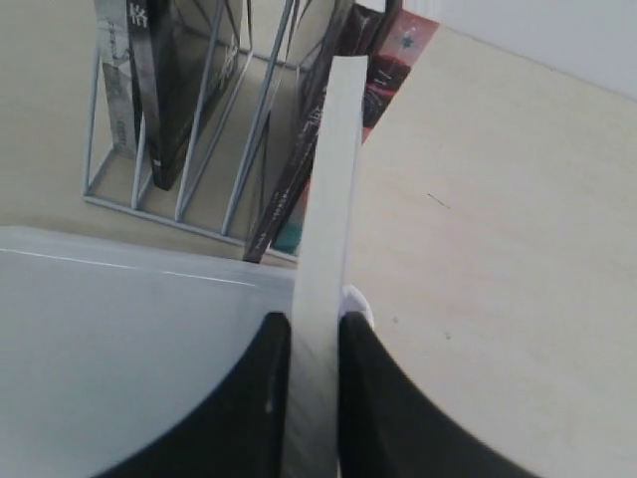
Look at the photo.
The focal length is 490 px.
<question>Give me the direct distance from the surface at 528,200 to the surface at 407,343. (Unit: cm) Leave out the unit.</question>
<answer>18.8</answer>
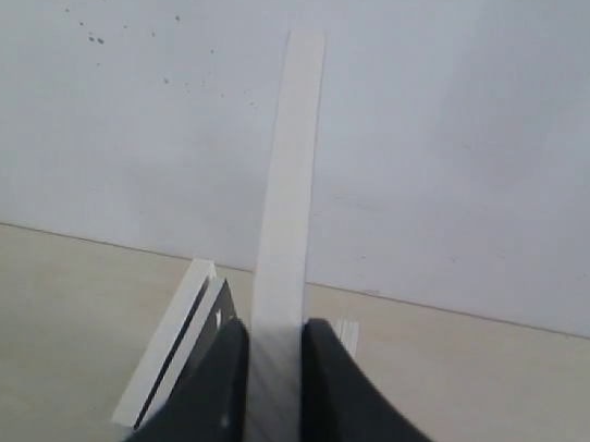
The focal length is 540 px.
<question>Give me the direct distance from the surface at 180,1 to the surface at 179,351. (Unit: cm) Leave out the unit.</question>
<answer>29.2</answer>
